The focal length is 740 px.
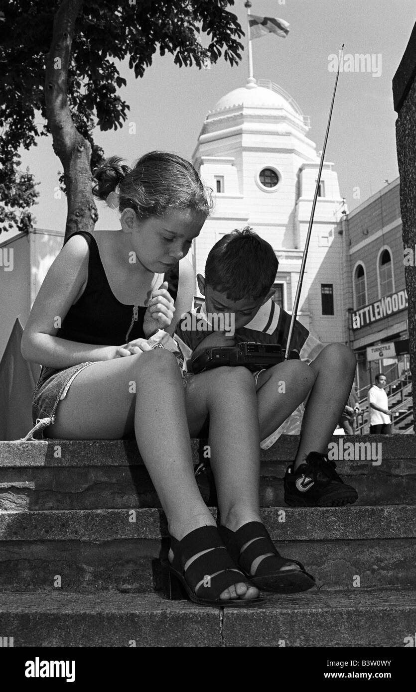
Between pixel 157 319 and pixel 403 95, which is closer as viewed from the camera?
pixel 157 319

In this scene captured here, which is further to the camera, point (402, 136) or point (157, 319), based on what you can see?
point (402, 136)

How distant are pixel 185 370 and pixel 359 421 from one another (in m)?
15.8

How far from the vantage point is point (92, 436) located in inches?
91.7

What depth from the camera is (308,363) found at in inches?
105

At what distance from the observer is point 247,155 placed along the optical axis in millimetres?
32906

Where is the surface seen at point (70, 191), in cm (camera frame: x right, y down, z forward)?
(-112, -126, 603)

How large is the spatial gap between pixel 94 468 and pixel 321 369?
81 cm

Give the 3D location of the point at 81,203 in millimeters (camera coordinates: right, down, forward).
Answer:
(-1025, -1152, 5992)

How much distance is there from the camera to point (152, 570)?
2012 millimetres

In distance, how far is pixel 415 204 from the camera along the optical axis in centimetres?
328

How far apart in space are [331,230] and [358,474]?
29.3 m

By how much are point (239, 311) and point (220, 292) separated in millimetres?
102

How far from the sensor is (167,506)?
1.87m

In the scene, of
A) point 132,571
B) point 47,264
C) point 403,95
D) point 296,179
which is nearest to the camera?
point 132,571

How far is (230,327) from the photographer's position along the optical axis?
2.62 meters

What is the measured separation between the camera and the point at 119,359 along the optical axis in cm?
218

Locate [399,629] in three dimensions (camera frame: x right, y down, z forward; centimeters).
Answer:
(42, 62, 161)

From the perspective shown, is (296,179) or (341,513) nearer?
(341,513)

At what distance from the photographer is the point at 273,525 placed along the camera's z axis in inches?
80.7

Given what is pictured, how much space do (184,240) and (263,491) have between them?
0.87 meters

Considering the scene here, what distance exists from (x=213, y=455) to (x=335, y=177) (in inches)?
1268

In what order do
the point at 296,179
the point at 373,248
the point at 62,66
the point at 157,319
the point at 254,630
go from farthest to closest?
the point at 296,179 > the point at 373,248 > the point at 62,66 > the point at 157,319 > the point at 254,630
